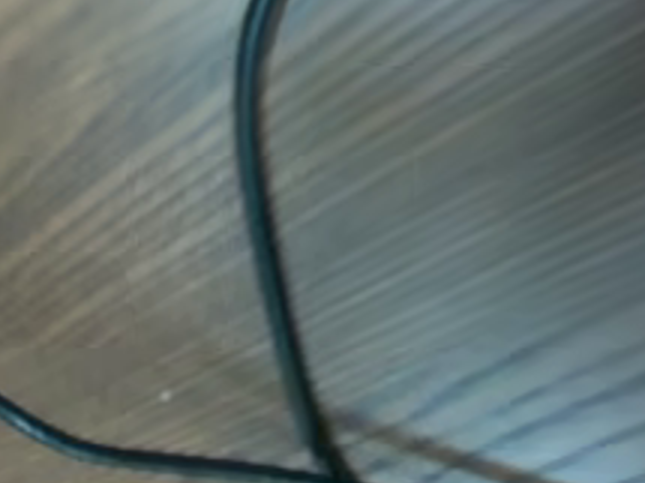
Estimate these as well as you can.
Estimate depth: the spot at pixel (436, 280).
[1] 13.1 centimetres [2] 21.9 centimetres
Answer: 2
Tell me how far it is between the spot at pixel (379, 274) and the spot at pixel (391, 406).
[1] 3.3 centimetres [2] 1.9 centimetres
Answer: 1
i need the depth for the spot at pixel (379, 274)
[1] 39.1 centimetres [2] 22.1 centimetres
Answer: 2
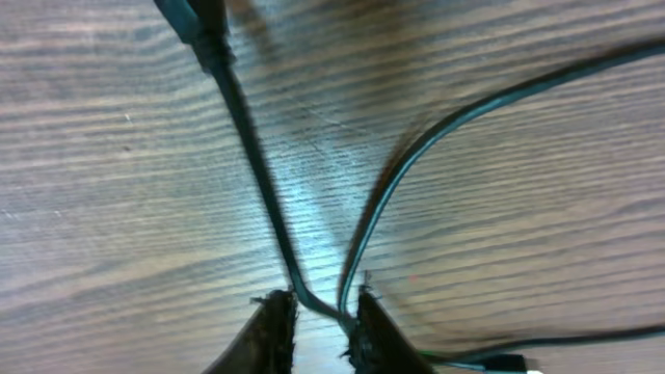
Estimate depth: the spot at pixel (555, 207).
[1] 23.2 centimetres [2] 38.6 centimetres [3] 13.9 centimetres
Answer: 3
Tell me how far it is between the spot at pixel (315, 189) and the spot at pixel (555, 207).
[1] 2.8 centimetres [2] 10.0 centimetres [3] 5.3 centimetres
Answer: 2
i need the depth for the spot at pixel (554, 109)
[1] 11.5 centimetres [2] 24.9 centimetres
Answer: 1
